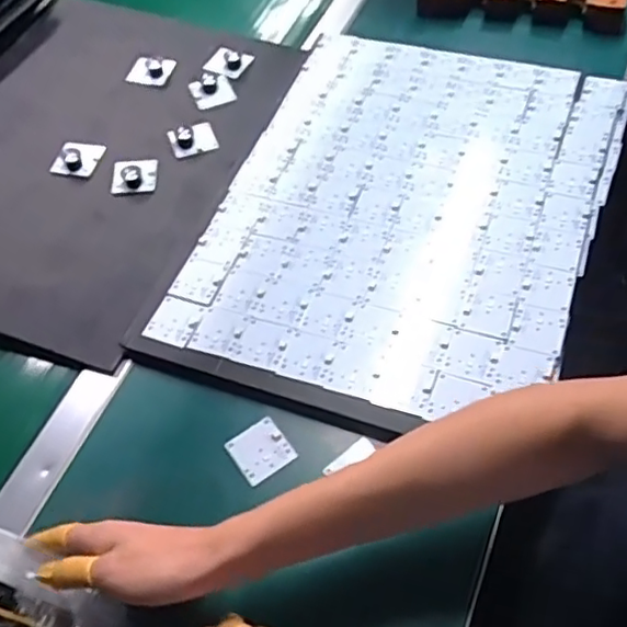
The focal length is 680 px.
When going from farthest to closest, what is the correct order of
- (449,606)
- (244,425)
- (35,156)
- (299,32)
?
(299,32) → (35,156) → (244,425) → (449,606)

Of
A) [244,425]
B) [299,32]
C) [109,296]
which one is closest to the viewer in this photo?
[244,425]

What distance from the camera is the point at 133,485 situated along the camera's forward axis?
56.6cm

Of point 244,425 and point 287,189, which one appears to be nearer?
point 244,425

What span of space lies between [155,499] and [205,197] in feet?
1.051

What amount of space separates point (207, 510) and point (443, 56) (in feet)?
1.837

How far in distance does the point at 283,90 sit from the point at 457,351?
1.281 ft

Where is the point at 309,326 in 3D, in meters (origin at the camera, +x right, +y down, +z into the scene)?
(-0.003, 0.012, 0.615)

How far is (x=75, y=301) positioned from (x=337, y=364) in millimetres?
261

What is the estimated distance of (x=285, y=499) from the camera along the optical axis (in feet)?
1.430

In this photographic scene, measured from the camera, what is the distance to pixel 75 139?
77.8cm

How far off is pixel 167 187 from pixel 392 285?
27.9 cm

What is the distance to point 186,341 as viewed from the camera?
62.1cm

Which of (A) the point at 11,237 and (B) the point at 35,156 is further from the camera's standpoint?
(B) the point at 35,156

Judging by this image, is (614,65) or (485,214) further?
(614,65)

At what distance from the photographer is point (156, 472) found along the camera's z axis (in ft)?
1.873

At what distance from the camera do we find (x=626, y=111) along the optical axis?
0.709 meters

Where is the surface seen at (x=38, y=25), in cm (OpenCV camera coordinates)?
(-34.5, -36.1, 89.1)

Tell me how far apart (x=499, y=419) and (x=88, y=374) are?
378 mm

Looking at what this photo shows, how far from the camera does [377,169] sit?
706mm

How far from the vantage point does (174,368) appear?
61.4cm

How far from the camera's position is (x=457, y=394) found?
556 mm

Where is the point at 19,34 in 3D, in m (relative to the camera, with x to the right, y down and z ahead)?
(-0.364, -0.344, 0.877)
